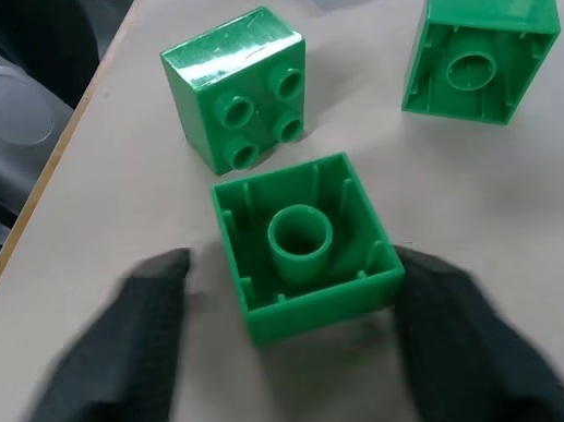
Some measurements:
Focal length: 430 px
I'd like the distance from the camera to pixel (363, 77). 14.1 centimeters.
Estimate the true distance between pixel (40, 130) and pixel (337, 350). 30.8 centimeters.
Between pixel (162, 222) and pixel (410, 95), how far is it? 8.1 centimeters.
